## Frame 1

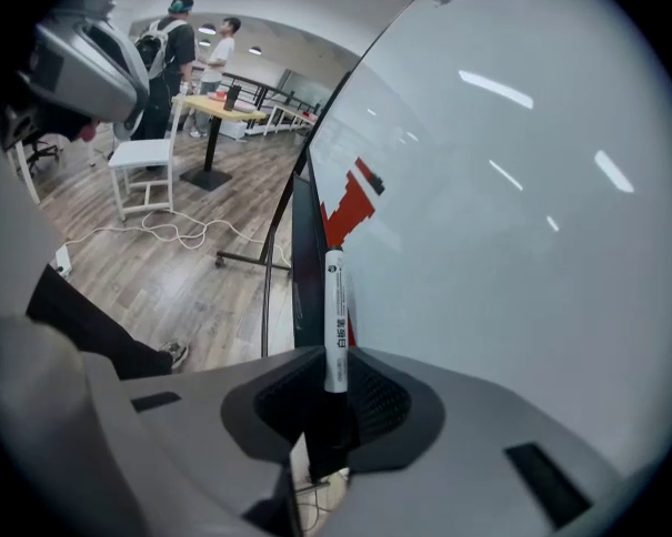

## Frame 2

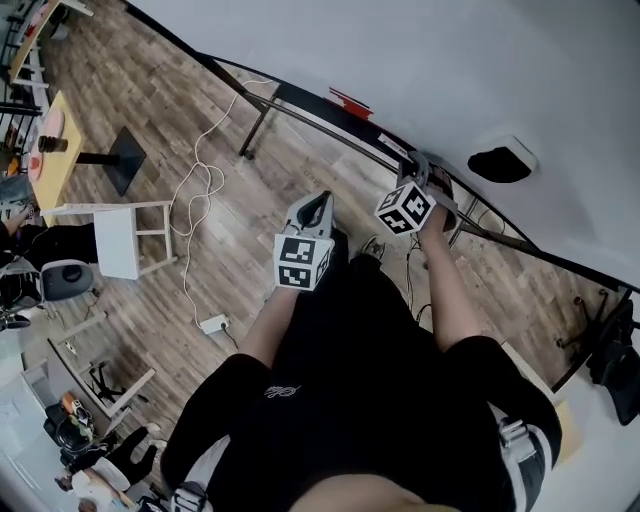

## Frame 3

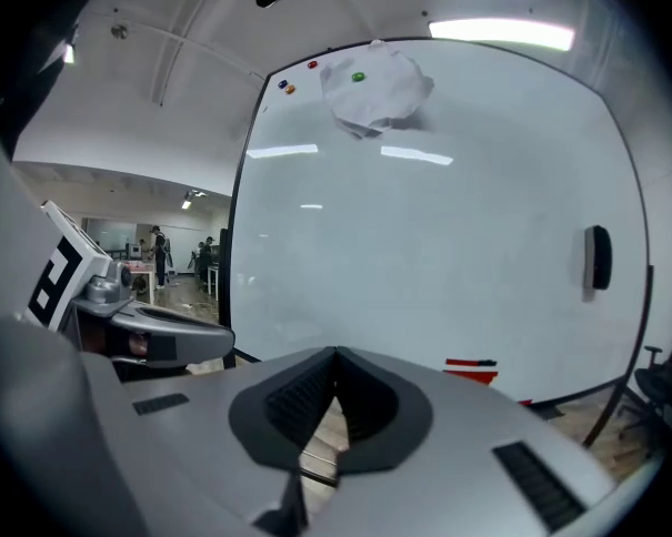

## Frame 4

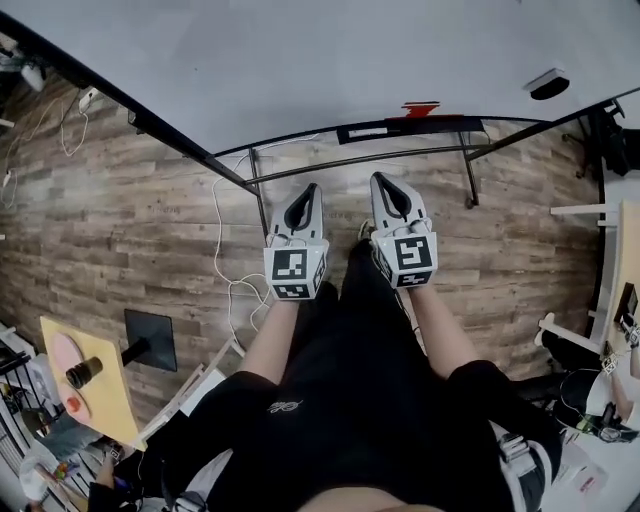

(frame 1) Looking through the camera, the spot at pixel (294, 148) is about 3008 mm away.
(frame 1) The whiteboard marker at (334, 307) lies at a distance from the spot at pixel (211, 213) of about 1491 mm.
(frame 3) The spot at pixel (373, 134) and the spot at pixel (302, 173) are 155 mm apart.
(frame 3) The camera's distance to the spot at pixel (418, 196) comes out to 236 mm.
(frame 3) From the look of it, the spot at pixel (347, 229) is 276 mm from the camera.
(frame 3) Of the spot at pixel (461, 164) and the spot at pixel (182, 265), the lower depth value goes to the spot at pixel (461, 164).
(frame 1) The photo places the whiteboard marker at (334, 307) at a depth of 122 mm.
